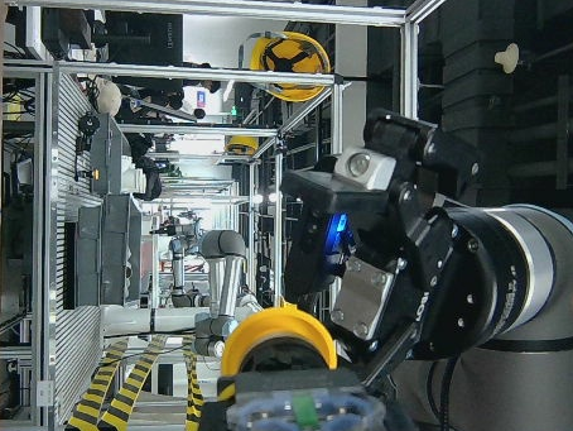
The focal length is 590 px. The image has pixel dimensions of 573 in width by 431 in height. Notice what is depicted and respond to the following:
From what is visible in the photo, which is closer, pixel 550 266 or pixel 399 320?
pixel 399 320

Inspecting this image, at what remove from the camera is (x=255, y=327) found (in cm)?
20.2

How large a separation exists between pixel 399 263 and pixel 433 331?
0.065 meters

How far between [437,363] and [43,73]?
5.378 ft

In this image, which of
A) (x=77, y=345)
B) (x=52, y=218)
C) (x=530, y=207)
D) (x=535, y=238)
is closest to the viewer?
(x=535, y=238)

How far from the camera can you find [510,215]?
35.6cm

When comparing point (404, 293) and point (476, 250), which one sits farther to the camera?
point (476, 250)

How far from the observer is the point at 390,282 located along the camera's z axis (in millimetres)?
240

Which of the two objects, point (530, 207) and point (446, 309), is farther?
point (530, 207)

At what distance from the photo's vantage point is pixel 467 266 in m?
0.277

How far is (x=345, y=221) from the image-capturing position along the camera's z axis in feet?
0.860

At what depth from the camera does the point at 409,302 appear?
0.257 meters

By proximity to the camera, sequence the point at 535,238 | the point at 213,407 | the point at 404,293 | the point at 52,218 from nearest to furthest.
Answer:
1. the point at 213,407
2. the point at 404,293
3. the point at 535,238
4. the point at 52,218

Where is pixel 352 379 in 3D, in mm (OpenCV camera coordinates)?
(17, 43, 155)

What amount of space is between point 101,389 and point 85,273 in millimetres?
521

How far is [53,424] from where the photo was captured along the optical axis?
1.708 metres

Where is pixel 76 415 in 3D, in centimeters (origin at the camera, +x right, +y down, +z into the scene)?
(-69.1, 65.7, 188.5)

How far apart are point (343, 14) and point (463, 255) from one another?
123.1 centimetres

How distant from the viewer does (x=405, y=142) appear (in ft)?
0.750

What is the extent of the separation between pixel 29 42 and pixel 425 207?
1709 mm

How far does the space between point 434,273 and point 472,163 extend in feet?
0.164

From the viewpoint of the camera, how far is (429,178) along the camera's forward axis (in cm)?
24.2

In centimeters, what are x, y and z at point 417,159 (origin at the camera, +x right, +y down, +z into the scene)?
(5.1, -2.2, 23.2)
